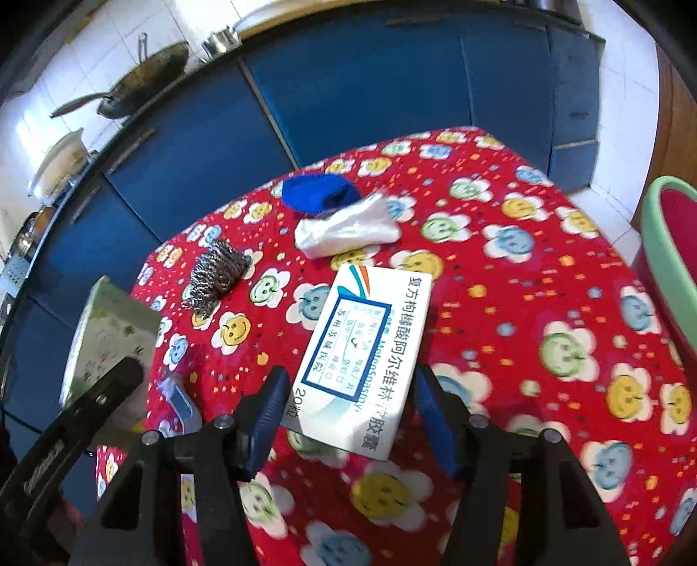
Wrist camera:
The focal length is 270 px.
The estimated depth of the surface at (285, 295) from the camera is 0.200 meters.
Comparing the surface at (292, 527) and the surface at (422, 209), the more distant object is the surface at (422, 209).
Straight-line distance, the surface at (285, 295) to the surface at (422, 209): 0.131 meters.
In camera coordinates, the surface at (255, 387) has a depth of 0.164 meters.
Seen from the camera, of the surface at (464, 469) and the surface at (164, 300) the further one is the surface at (164, 300).
The estimated depth of the surface at (422, 454) from the camera is 0.112 meters.
The surface at (464, 469) and the surface at (422, 454) are 0.058 meters apart.
